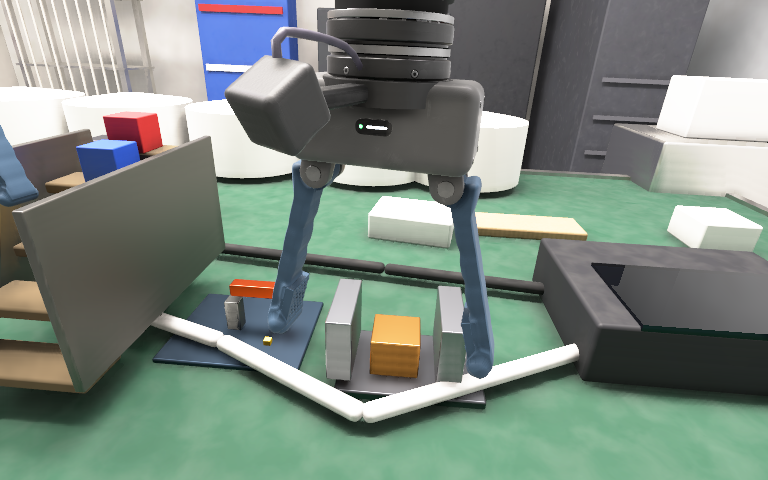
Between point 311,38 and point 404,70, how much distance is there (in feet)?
0.167

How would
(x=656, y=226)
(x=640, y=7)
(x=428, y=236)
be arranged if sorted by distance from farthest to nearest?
1. (x=640, y=7)
2. (x=656, y=226)
3. (x=428, y=236)

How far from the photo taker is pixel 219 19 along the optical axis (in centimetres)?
265.3

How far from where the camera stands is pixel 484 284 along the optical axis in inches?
9.93

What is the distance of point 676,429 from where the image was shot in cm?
46.9

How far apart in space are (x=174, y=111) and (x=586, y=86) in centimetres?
190.9

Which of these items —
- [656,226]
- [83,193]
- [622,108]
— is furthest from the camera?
[622,108]

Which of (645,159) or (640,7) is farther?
(640,7)

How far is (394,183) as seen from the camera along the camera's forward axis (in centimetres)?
121.0

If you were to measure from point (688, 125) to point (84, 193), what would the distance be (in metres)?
1.578

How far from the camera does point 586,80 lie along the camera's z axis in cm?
210.8

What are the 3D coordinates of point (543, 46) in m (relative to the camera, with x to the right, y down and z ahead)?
(1.107, -1.343, 2.870)

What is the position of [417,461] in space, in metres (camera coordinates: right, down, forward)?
(0.034, 0.225, 0.419)

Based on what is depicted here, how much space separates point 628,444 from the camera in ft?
1.469

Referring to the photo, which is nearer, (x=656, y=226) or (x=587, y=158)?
(x=656, y=226)

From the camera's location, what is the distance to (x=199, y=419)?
17.93 inches

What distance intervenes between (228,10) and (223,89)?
48.7 cm

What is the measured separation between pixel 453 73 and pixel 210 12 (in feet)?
5.278

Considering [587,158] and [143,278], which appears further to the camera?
[587,158]

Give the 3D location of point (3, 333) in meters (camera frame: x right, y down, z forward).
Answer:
(-0.527, 0.130, 0.573)

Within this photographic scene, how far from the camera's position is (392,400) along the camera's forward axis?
452 mm

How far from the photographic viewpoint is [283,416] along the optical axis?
0.464m

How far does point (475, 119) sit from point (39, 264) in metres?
0.373
